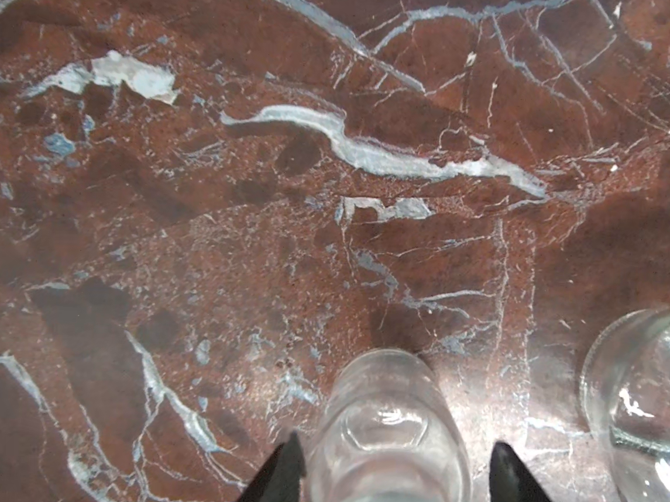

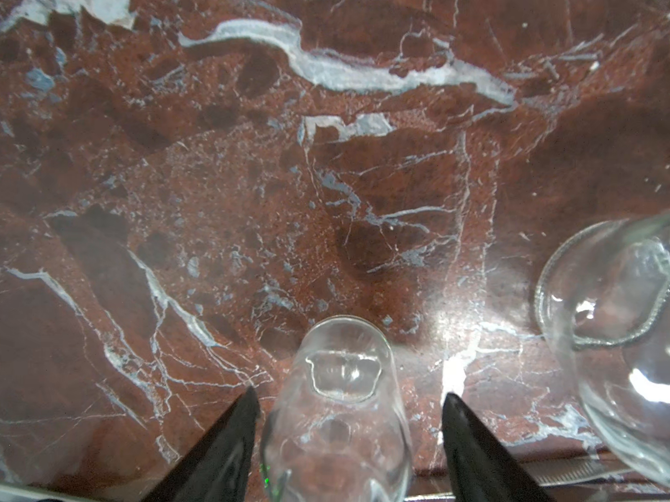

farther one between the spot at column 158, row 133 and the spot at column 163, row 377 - the spot at column 163, row 377
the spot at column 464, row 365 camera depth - 13 cm
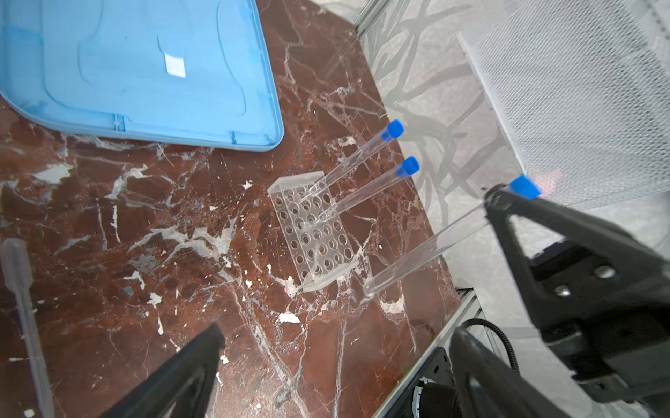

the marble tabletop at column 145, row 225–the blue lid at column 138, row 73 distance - 16 cm
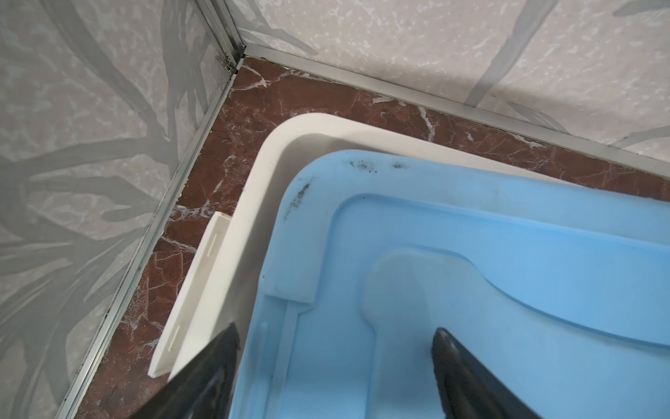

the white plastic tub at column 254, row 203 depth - 13 cm
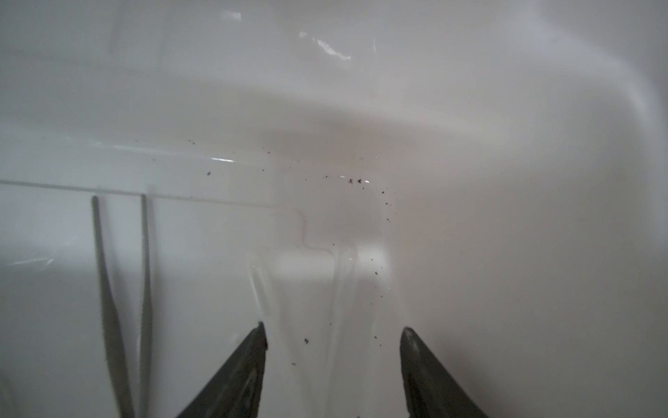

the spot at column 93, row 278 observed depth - 11 cm
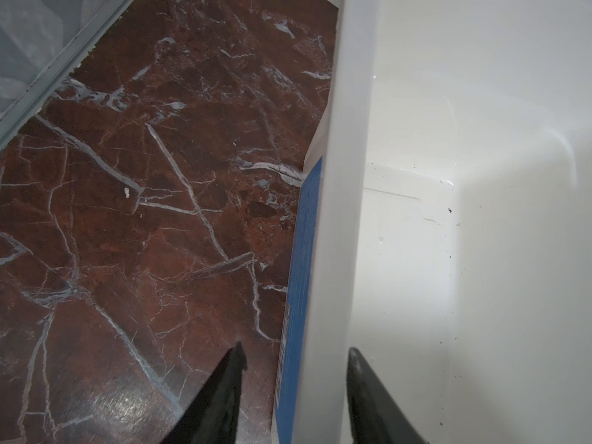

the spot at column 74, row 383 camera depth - 20 cm
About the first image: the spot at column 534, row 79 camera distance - 14 cm
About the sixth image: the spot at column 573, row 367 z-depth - 18 cm
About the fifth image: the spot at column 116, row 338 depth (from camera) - 11 cm
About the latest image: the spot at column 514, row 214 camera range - 23 cm
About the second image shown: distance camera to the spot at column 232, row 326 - 13 cm
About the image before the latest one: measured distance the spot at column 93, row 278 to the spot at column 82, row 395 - 5 cm
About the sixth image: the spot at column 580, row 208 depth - 19 cm
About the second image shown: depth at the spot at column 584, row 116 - 10 cm
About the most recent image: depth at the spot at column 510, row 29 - 12 cm
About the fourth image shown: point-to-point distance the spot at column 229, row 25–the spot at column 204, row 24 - 4 cm
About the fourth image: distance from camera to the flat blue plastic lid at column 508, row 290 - 10 cm
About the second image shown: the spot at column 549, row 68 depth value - 10 cm
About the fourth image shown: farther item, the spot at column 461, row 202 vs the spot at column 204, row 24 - the spot at column 204, row 24
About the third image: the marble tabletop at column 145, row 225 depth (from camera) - 22 cm
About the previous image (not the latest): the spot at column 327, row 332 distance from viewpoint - 14 cm
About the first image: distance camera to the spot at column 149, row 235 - 16 cm
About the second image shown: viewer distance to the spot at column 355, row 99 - 11 cm
